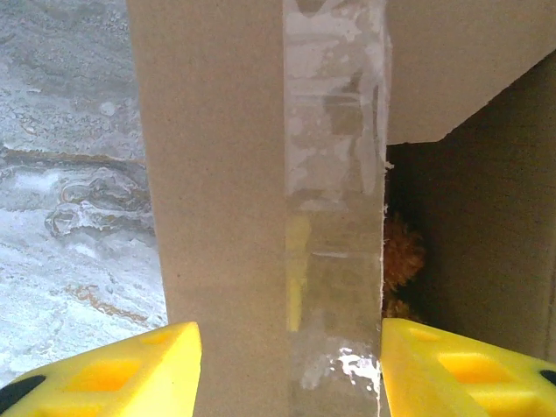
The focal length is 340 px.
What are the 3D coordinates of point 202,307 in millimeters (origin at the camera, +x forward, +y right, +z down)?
(110, -24, 32)

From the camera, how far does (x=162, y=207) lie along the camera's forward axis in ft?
0.34

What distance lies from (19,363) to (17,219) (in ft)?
0.43

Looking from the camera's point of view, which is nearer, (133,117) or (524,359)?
(524,359)

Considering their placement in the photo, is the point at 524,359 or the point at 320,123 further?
the point at 320,123

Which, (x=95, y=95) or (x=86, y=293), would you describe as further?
(x=86, y=293)

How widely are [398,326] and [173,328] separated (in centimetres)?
5.4

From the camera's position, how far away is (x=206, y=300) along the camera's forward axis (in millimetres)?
109

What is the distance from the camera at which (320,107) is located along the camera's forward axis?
0.09 metres

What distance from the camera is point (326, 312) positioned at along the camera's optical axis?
0.09 metres

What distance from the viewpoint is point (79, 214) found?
27.5 centimetres

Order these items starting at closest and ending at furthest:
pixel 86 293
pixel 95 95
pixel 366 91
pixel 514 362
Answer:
pixel 514 362, pixel 366 91, pixel 95 95, pixel 86 293

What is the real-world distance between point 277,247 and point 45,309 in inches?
11.23

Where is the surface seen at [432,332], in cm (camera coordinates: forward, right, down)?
(7.8, 3.6, 2.9)

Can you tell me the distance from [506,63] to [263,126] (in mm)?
77

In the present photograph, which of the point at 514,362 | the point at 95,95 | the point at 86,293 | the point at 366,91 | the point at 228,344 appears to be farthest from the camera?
the point at 86,293

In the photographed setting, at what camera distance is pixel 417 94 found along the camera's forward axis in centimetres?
10.6

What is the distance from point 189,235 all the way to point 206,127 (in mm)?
33

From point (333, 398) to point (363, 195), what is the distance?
5.9 cm

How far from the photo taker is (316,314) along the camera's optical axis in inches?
3.73

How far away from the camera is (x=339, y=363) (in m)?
0.10

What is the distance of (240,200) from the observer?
0.10m

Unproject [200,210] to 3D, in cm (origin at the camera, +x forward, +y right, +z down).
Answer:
(10.2, -2.3, 0.1)
